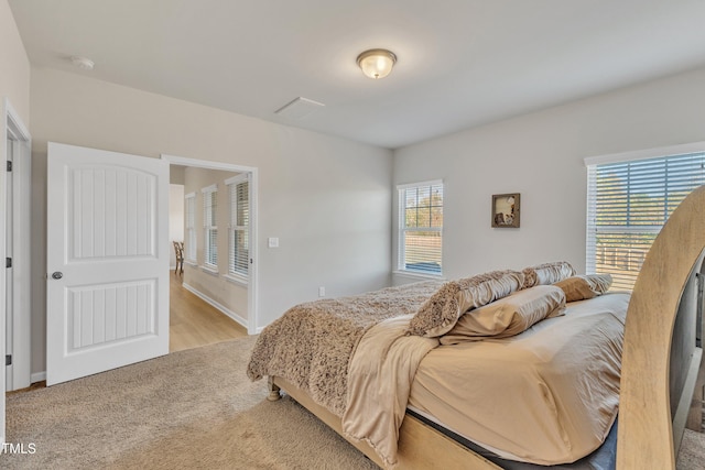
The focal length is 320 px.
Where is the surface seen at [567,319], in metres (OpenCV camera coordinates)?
(1.08, 0.43, 1.63)

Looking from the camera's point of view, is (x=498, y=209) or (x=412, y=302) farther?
(x=498, y=209)

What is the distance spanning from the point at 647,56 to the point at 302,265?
12.7 ft

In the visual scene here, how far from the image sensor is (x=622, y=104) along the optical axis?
9.87 ft

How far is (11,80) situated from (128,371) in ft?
7.65

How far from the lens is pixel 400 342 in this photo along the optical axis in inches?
60.9

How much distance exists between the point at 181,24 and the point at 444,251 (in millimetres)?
3761

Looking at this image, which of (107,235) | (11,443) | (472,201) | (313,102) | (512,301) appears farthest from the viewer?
(472,201)

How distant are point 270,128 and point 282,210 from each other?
3.34 ft

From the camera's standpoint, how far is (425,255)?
4.86m

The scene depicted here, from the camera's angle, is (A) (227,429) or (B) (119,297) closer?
(A) (227,429)

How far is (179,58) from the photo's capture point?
100 inches

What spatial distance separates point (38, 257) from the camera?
2.67 metres

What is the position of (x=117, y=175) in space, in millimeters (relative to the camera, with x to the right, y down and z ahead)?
(-2090, -529, 2879)

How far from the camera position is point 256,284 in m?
3.92

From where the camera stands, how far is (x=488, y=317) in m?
1.42

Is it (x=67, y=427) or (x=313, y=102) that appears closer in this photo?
(x=67, y=427)

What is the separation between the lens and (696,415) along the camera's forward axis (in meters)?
1.59

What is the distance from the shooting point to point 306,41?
7.55ft

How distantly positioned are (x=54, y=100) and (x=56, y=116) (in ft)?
0.41

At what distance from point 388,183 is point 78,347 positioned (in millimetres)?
4238

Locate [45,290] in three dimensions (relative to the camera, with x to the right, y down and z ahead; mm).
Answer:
(-2552, 458, 2695)

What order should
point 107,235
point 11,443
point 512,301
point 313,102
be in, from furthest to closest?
1. point 313,102
2. point 107,235
3. point 11,443
4. point 512,301
